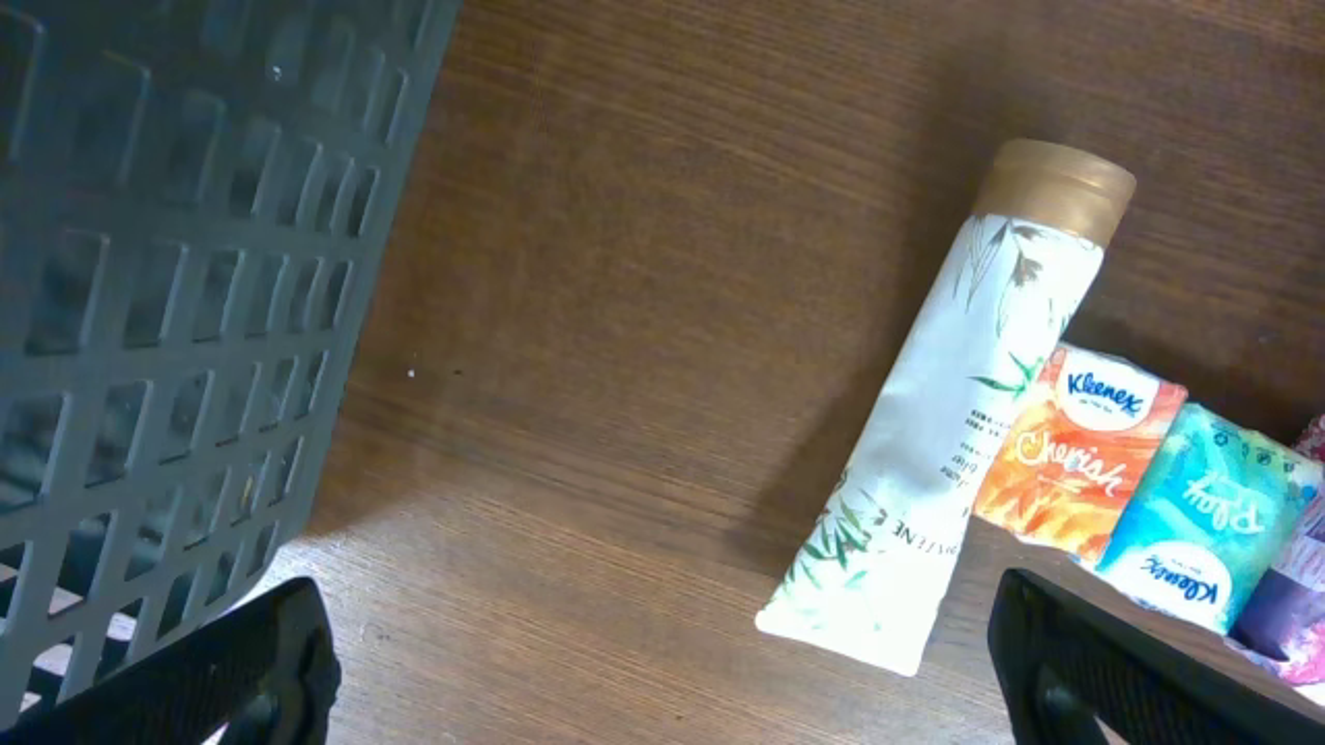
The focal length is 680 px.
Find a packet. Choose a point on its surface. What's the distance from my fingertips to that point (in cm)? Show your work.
Where the fingertips would meet: at (658, 611), depth ≈ 9.5 cm
Packet: at (1092, 425), depth ≈ 25.4 cm
Forward = object depth − fingertip depth = 25.4 − 9.5 = 15.9 cm
Right of the fingertips ≈ 16.4 cm
Down from the fingertips ≈ -1.4 cm
Total distance = √(forward² + right² + down²) = √(15.9² + 16.4² + (-1.4)²) = 22.9 cm
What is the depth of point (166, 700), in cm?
6.5
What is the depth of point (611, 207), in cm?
29.4
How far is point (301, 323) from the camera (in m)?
0.239
